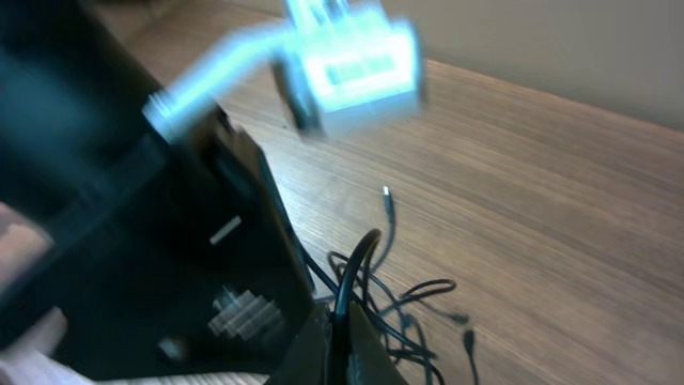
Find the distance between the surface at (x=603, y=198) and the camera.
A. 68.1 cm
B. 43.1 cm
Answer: B
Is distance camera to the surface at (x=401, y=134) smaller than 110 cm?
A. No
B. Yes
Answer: B
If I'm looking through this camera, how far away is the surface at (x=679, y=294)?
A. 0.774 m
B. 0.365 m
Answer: B
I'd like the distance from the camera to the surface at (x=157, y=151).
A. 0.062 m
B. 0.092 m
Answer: B
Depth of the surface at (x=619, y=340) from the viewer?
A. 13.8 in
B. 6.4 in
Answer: A
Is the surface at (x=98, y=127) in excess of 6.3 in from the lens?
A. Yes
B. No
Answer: B
